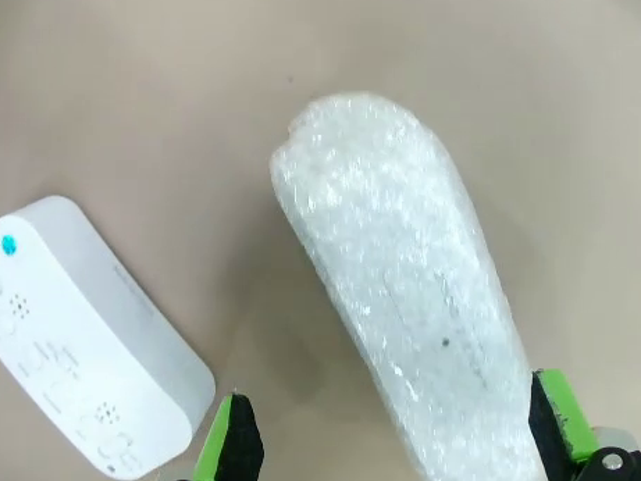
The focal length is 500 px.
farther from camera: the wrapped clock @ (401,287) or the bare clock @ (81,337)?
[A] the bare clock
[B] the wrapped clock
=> A
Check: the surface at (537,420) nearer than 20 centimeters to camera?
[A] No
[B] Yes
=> B
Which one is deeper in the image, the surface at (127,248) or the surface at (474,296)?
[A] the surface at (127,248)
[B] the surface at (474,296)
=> A
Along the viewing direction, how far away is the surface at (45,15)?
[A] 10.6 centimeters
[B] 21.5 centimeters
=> B
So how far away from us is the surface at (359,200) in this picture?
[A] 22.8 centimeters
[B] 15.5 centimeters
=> B
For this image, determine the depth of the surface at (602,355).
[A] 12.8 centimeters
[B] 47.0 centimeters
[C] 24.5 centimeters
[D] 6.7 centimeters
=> C
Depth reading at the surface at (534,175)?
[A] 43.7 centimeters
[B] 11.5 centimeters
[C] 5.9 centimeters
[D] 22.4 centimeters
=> D
